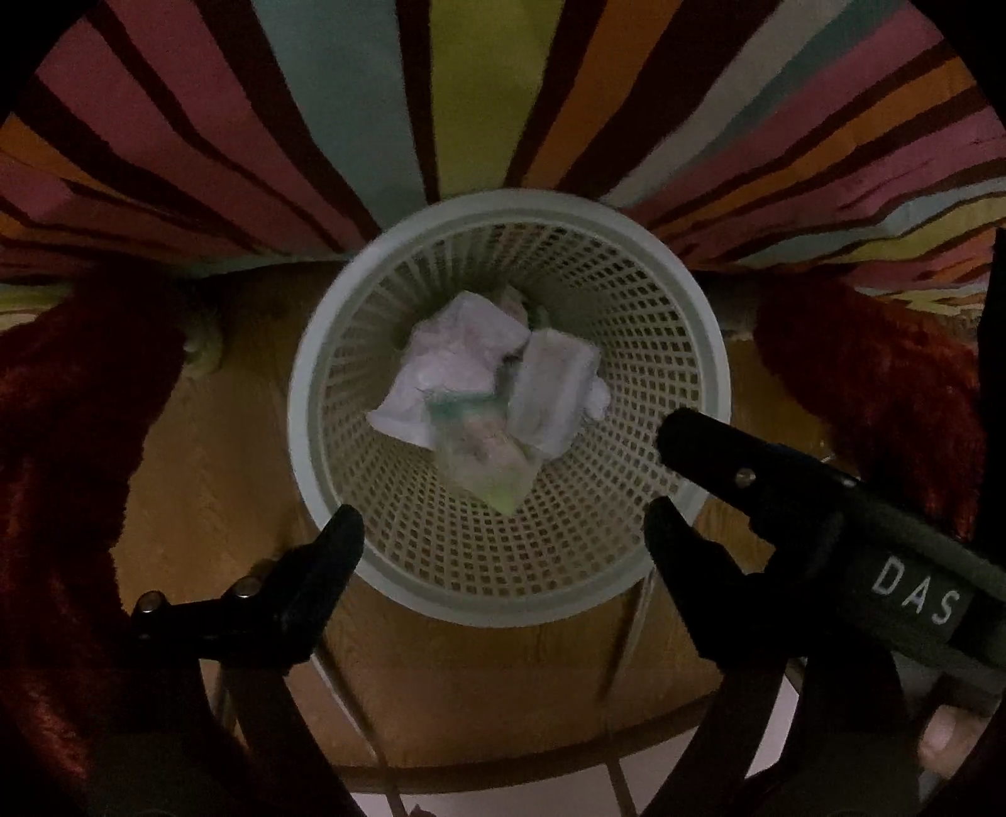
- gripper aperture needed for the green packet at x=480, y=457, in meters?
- 0.08 m
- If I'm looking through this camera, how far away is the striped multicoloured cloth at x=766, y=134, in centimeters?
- 8 cm
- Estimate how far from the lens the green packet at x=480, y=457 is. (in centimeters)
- 30 cm
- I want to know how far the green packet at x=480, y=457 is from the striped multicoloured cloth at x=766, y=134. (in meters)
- 0.27 m
